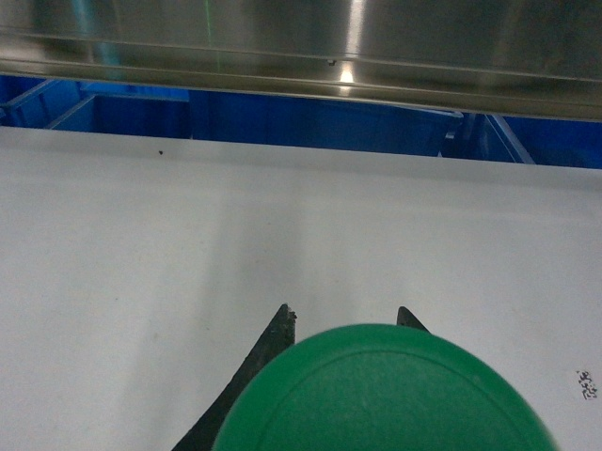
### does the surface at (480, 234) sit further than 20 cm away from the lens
yes

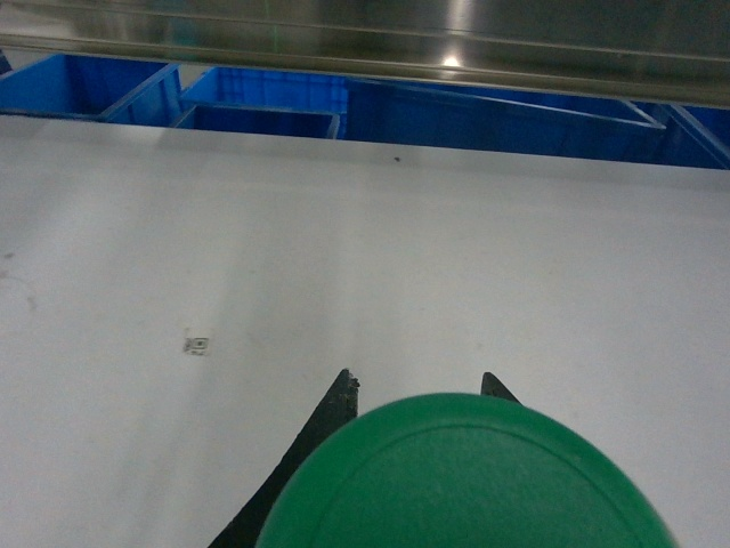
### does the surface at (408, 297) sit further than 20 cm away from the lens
yes

